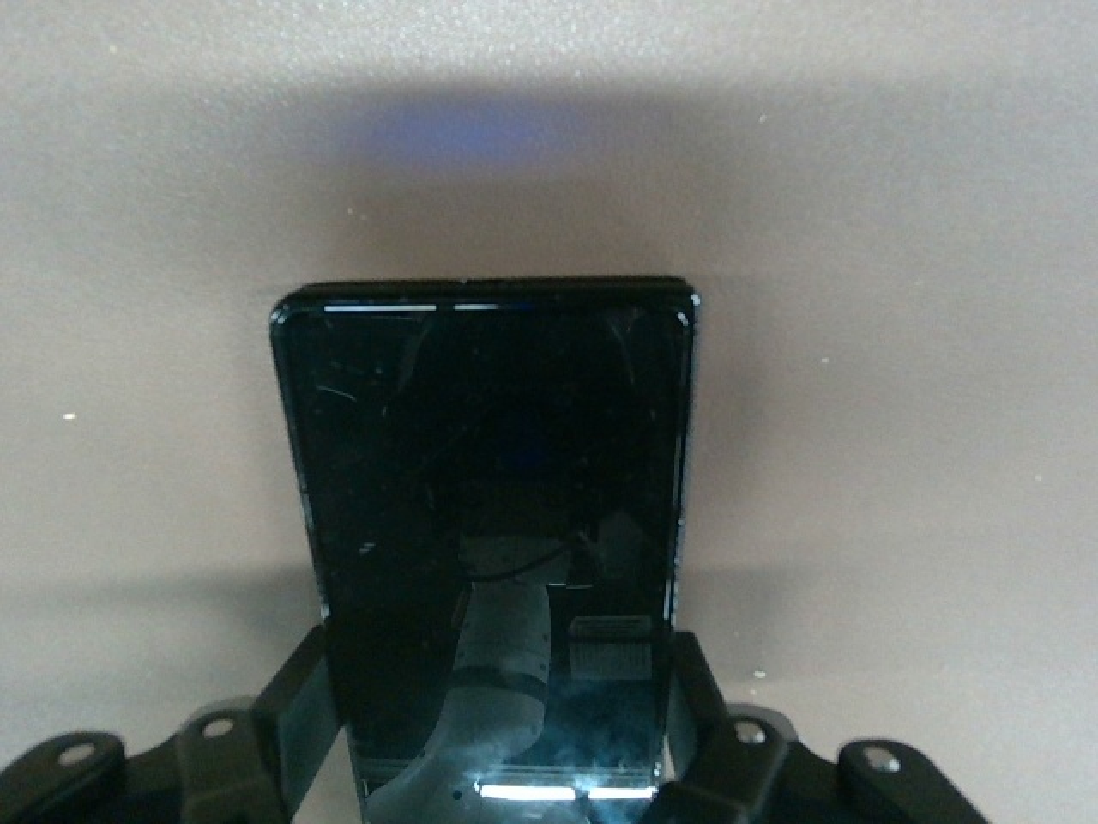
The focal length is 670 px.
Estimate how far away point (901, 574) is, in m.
0.142
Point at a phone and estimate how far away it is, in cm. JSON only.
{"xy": [489, 430], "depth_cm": 11.2}
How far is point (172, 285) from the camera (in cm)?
11.3
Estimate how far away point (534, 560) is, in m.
0.122
